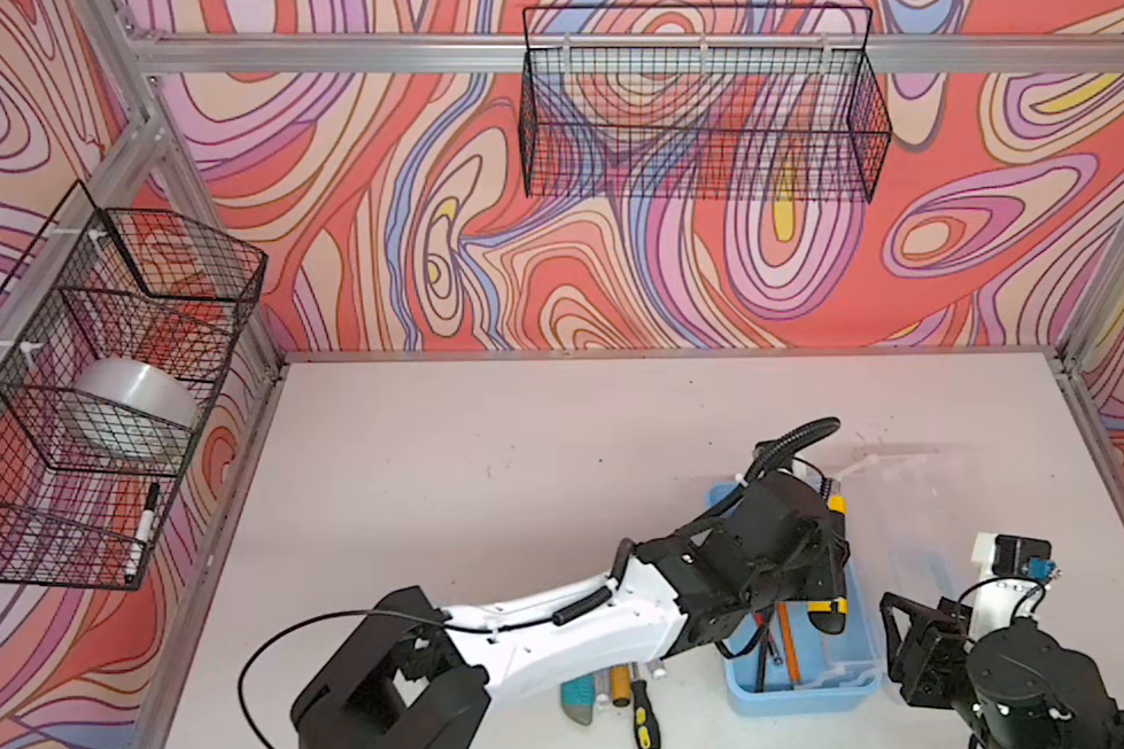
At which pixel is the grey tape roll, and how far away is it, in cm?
(137, 414), 71.2 cm
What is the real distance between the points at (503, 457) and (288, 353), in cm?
40.8
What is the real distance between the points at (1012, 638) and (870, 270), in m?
0.74
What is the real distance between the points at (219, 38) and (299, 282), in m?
0.34
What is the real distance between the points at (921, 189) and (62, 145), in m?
0.97
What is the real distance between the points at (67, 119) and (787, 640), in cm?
92.3
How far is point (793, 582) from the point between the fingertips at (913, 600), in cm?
10.2
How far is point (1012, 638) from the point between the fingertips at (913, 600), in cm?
18.9
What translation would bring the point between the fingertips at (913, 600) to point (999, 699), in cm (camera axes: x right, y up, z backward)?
-2.0, -1.7, 21.8
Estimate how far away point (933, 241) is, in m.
1.15
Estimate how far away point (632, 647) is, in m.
0.59
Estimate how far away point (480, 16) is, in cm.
92.4
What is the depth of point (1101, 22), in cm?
92.9
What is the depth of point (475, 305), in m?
1.22
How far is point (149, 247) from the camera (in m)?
0.98
